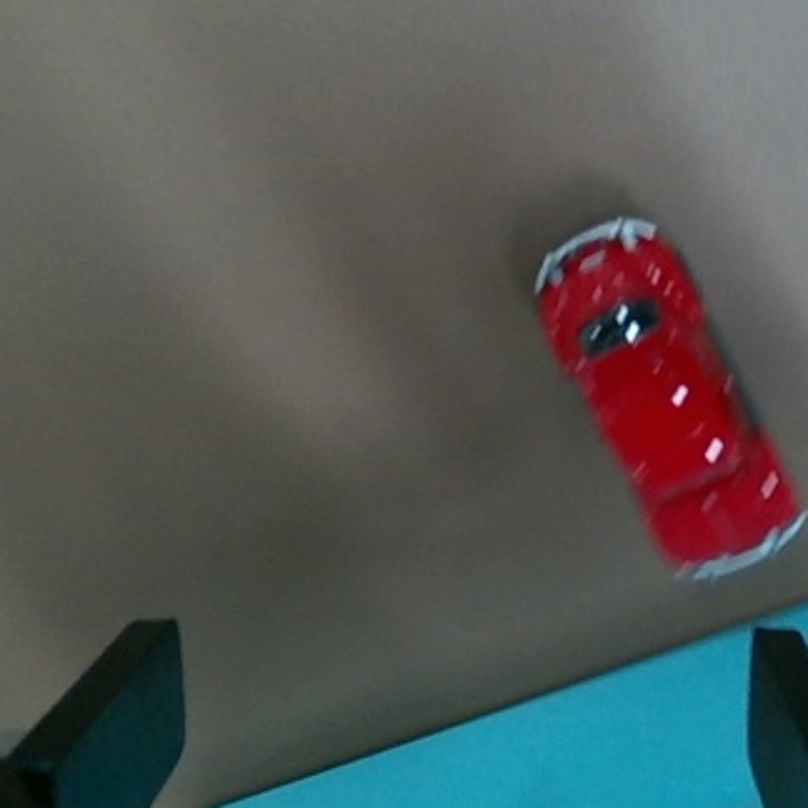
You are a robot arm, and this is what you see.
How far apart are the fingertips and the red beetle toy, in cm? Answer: 12.2
